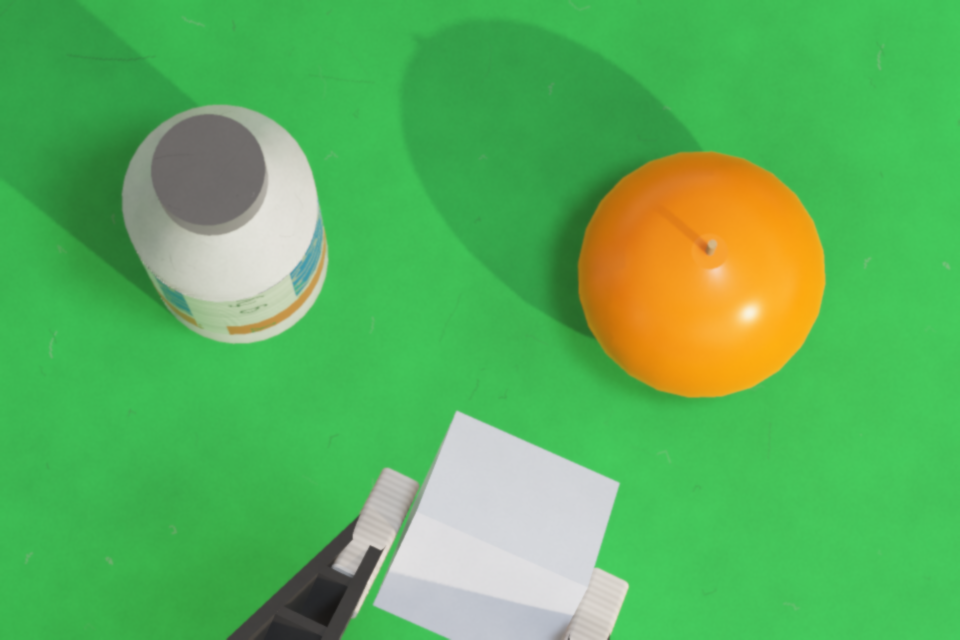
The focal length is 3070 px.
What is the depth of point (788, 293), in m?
0.857
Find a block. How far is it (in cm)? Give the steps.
Position in the image: (497, 539)
Edges: (413, 507), (588, 584)
Size in the image = sqrt((588 - 413)^2 + (584 - 507)^2) = 191 px
True size: about 4.2 cm
Distance = focal length * true size / size in the image = 3070 * 4.2 / 191 = 67.5 cm
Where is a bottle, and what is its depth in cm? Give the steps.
Position in the image: (227, 222)
Edges: (141, 258), (315, 189)
Size in the image = sqrt((315 - 141)^2 + (258 - 189)^2) = 187 px
True size: about 5.1 cm
Distance = focal length * true size / size in the image = 3070 * 5.1 / 187 = 83.7 cm
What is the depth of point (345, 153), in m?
0.922
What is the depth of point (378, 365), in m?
0.911
